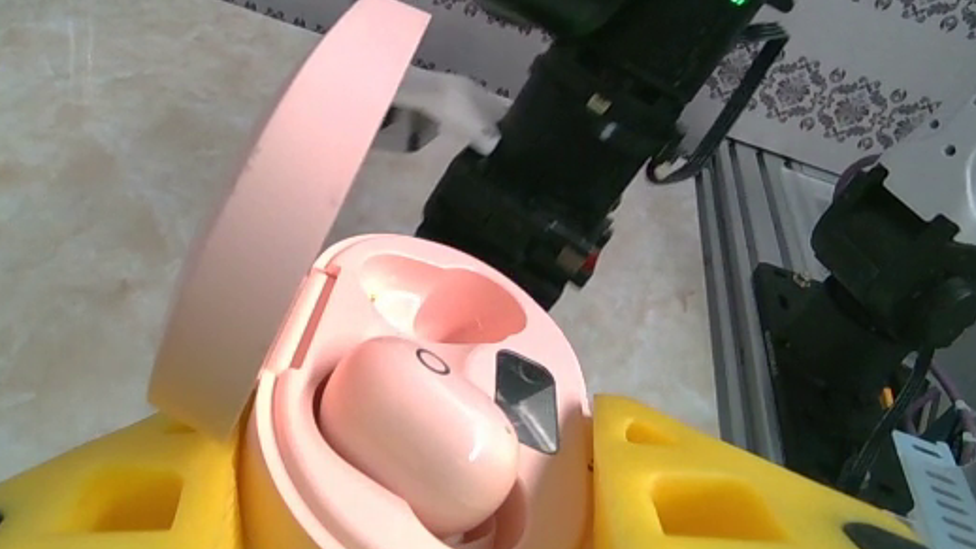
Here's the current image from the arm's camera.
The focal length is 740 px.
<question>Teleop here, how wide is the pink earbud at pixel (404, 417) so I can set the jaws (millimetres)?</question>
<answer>13 mm, roughly.</answer>
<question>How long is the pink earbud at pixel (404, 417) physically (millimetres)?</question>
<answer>About 20 mm.</answer>
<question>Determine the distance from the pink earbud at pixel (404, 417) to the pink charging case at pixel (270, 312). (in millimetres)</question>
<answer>approx 16 mm</answer>
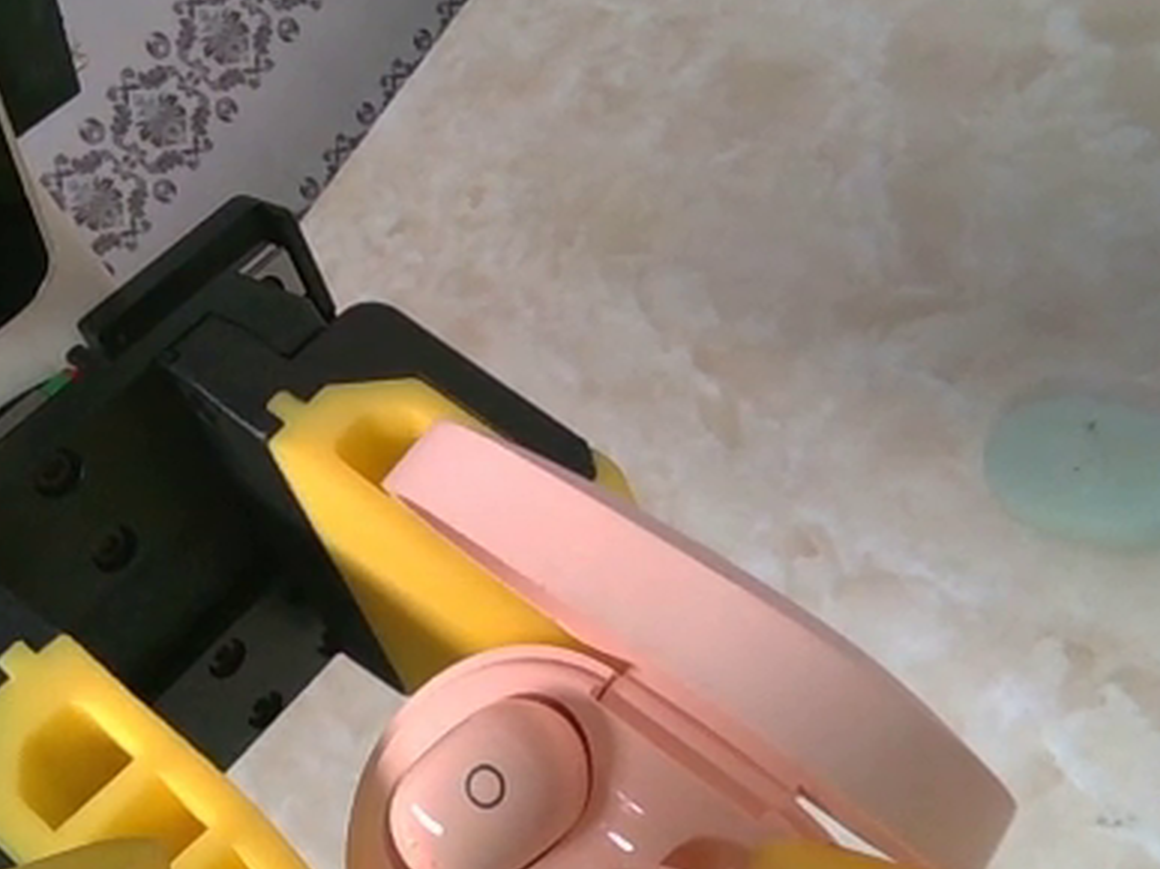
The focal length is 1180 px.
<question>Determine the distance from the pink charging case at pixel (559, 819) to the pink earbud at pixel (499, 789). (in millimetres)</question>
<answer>approx 6 mm</answer>
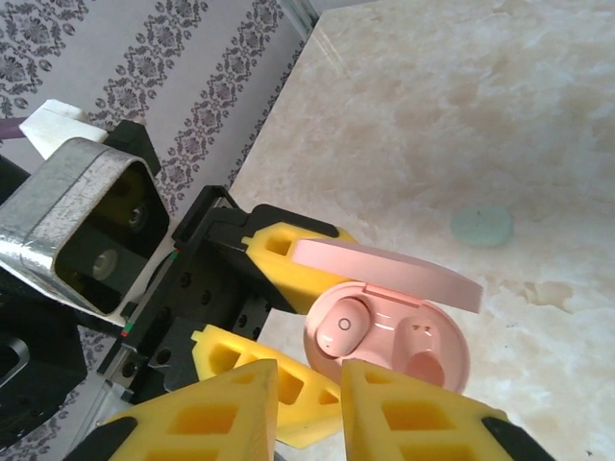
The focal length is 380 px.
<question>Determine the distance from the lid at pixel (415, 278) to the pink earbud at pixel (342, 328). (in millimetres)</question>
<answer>approx 43 mm</answer>
